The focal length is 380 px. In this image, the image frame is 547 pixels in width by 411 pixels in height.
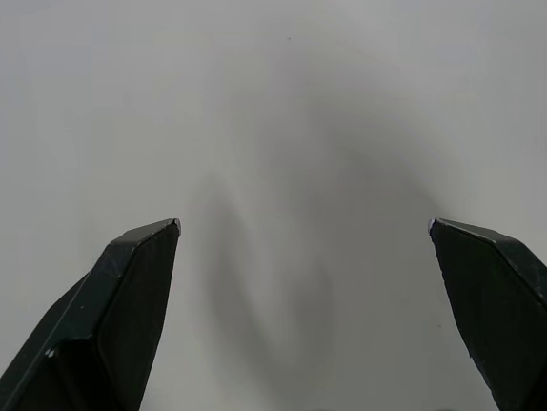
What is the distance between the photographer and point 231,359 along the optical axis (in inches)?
5.46

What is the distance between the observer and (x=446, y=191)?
13.6 cm

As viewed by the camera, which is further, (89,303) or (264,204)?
(264,204)

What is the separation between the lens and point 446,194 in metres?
0.136

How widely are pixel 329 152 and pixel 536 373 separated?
0.354 ft

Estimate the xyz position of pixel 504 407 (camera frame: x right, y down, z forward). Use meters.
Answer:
(0.045, 0.039, 0.071)

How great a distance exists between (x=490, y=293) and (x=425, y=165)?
0.251ft

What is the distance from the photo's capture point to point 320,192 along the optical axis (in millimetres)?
151

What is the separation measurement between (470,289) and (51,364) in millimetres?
82

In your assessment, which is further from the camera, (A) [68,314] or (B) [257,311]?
(B) [257,311]

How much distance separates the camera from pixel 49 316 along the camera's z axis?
0.061 meters

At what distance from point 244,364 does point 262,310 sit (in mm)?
21

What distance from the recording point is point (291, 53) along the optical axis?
17.5cm

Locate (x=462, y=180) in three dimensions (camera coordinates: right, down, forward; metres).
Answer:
(0.069, -0.009, 0.136)

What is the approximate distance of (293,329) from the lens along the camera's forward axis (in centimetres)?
13.8

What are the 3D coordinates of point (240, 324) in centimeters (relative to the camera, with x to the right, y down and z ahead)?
(-1.3, 4.6, 14.3)

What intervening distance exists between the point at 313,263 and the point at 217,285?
3.9 centimetres

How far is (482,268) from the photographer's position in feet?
0.253

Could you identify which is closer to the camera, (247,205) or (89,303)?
(89,303)

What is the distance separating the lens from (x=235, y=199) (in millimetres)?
159
